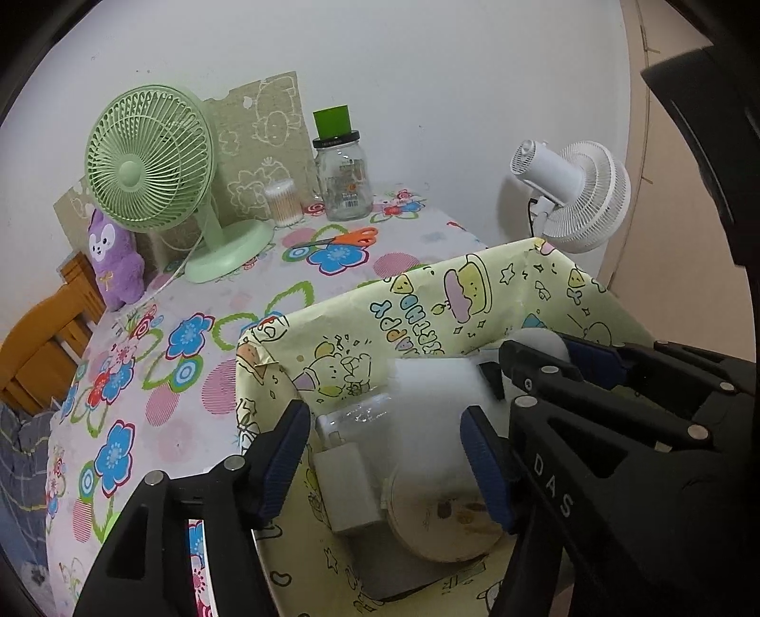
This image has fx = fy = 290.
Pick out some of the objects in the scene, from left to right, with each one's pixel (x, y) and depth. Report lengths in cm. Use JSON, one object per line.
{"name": "cotton swab container", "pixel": [284, 204], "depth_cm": 45.1}
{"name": "yellow patterned box", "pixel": [325, 354], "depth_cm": 15.9}
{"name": "glass jar", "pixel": [346, 190], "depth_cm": 40.7}
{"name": "white foam block", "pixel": [350, 502], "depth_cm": 12.8}
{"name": "orange scissors", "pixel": [363, 237], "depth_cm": 39.6}
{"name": "clear plastic package", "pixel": [365, 423], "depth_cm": 18.8}
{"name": "white foam block", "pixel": [429, 397], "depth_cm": 14.5}
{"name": "round wooden lid", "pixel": [454, 529], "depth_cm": 12.2}
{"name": "white fan", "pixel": [584, 191], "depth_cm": 46.1}

